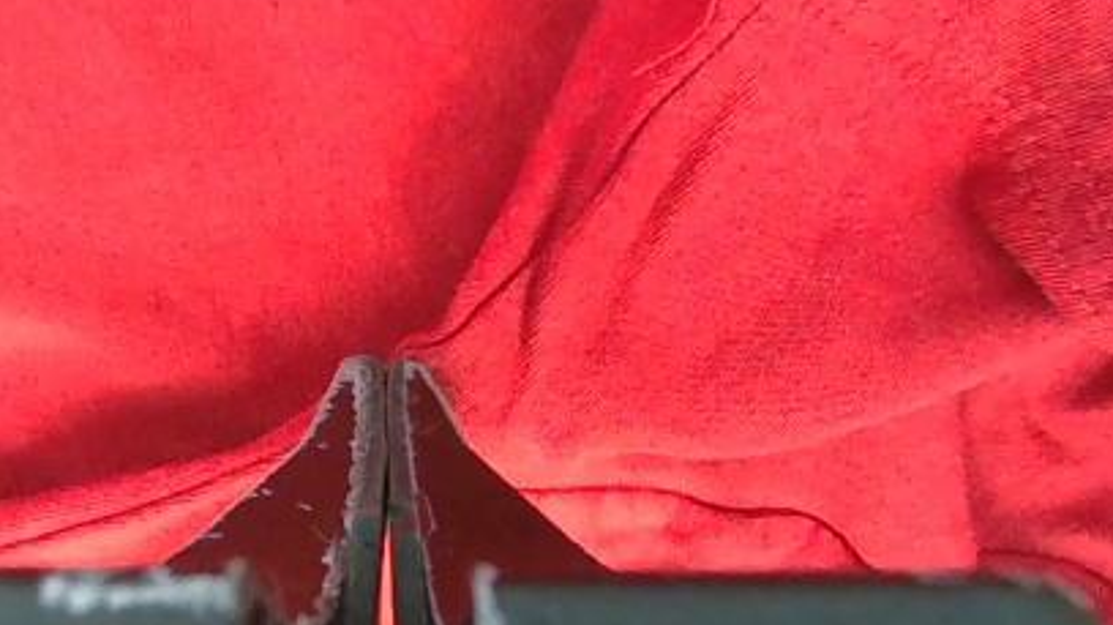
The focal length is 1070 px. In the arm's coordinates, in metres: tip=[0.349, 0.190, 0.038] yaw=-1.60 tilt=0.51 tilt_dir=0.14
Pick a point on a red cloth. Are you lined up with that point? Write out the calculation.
Red cloth: pixel (88, 12)
Going straight down, the gripper lands at: (404, 302)
Offset right in the picture ≈ -0.046 m
Offset up in the picture ≈ 0.048 m
Picture right, in the arm's axes = (cos(yaw), sin(yaw)) = (cos(-1.60), sin(-1.60)) = (-0.029, -1.000)
Picture up, in the arm's axes = (-sin(yaw), cos(yaw)) = (1.000, -0.029)
Move = offset right × picture right + offset up × picture up = -0.046 × (-0.029, -1.000) + 0.048 × (1.000, -0.029) = (0.049, 0.045) m
Goal = tip + move = (0.349, 0.190) + (0.049, 0.045) = (0.398, 0.235) m
Length of the move = √(0.049² + 0.045²) = 0.067 m
Lined up (within 0.02 m)? 0.067 ≥ 0.02, so no
